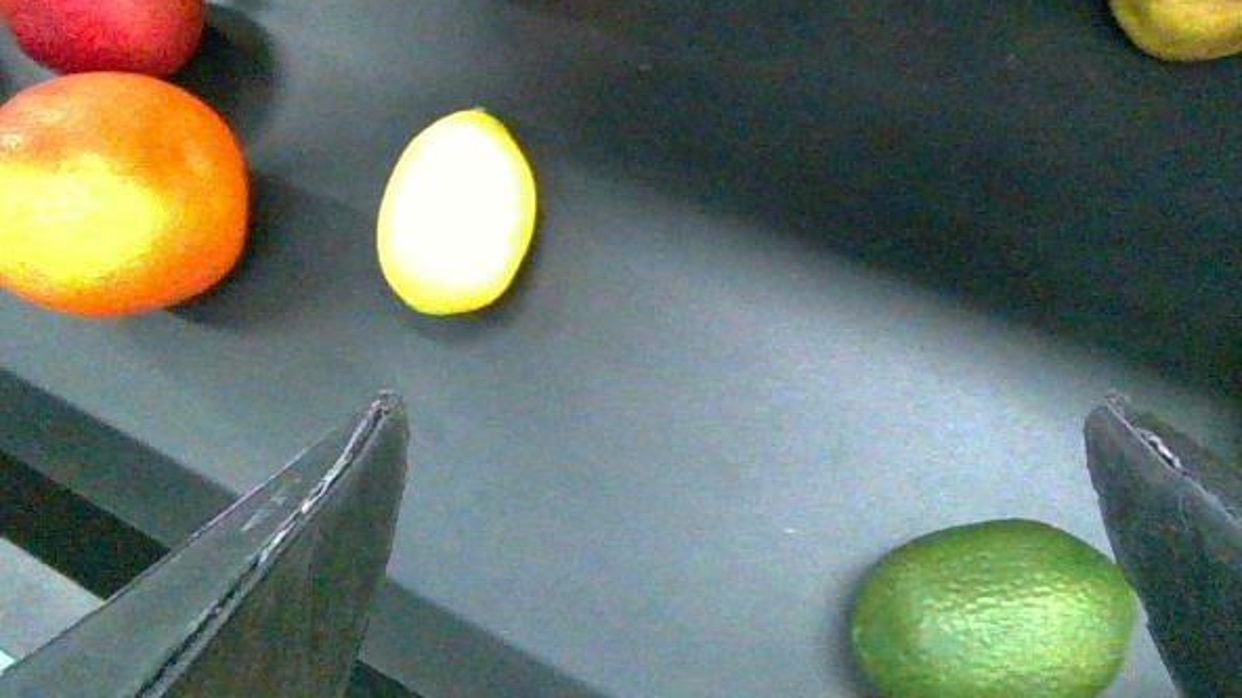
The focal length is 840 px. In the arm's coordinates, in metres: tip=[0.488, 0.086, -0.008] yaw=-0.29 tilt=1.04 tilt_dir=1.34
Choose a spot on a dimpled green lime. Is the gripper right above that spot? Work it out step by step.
Dimpled green lime: at (991, 623)
Going straight down, the gripper lands at: (740, 605)
Gap right in the image: about 0.067 m
Gap up in the image: about -0.009 m
Image right, in the arm's axes = (cos(yaw), sin(yaw)) = (cos(-0.29), sin(-0.29)) = (0.958, -0.286)
Image up, in the arm's axes = (-sin(yaw), cos(yaw)) = (0.286, 0.958)
Move = gap right * image right + gap up * image up = 0.067 * (0.958, -0.286) + (-0.009) * (0.286, 0.958) = (0.062, -0.028) m
New position = tip + move = (0.488, 0.086) + (0.062, -0.028) = (0.550, 0.058) m
Length of the move = sqrt(0.062^2 + (-0.028)^2) = 0.068 m
Lined up (within 0.02 m)? 0.068 >= 0.02, so no
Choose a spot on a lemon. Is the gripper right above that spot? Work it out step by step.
Lemon: at (454, 210)
Going straight down, the gripper lands at: (740, 605)
Gap right in the image: about -0.098 m
Gap up in the image: about 0.123 m
Image right, in the arm's axes = (cos(yaw), sin(yaw)) = (cos(-0.29), sin(-0.29)) = (0.958, -0.286)
Image up, in the arm's axes = (-sin(yaw), cos(yaw)) = (0.286, 0.958)
Move = gap right * image right + gap up * image up = -0.098 * (0.958, -0.286) + 0.123 * (0.286, 0.958) = (-0.059, 0.146) m
New position = tip + move = (0.488, 0.086) + (-0.059, 0.146) = (0.429, 0.232) m
Length of the move = sqrt((-0.059)^2 + 0.146^2) = 0.157 m
Lined up (within 0.02 m)? 0.157 >= 0.02, so no
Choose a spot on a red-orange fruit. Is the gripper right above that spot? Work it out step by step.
Red-orange fruit: at (116, 193)
Going straight down, the gripper lands at: (740, 605)
Gap right in the image: about -0.214 m
Gap up in the image: about 0.122 m
Image right, in the arm's axes = (cos(yaw), sin(yaw)) = (cos(-0.29), sin(-0.29)) = (0.958, -0.286)
Image up, in the arm's axes = (-sin(yaw), cos(yaw)) = (0.286, 0.958)
Move = gap right * image right + gap up * image up = -0.214 * (0.958, -0.286) + 0.122 * (0.286, 0.958) = (-0.170, 0.178) m
New position = tip + move = (0.488, 0.086) + (-0.170, 0.178) = (0.318, 0.264) m
Length of the move = sqrt((-0.170)^2 + 0.178^2) = 0.246 m
Lined up (within 0.02 m)? 0.246 >= 0.02, so no
